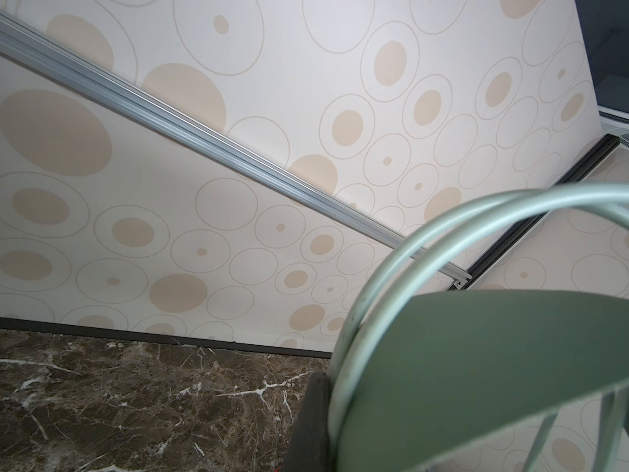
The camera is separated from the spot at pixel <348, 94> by 43 centimeters.
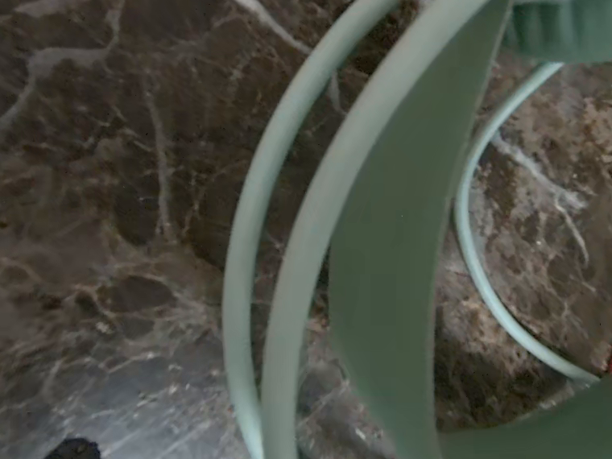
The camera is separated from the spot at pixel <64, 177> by 12 centimeters.
